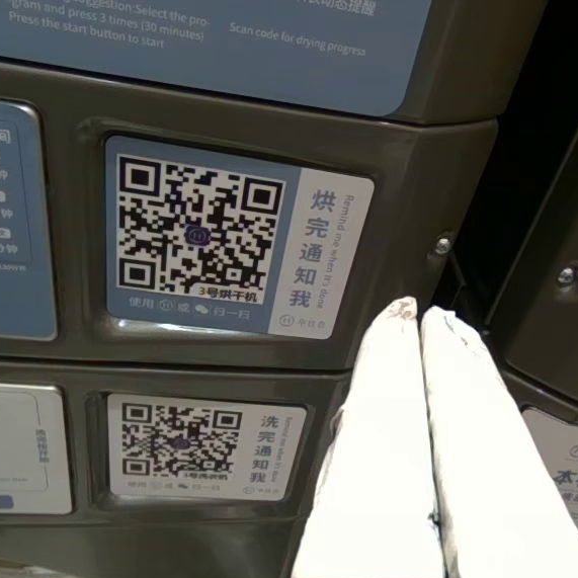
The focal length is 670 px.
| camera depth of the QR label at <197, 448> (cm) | 36 |
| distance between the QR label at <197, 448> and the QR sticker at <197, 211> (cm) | 15 |
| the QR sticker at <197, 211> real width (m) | 0.06 |
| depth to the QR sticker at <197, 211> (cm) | 26 |
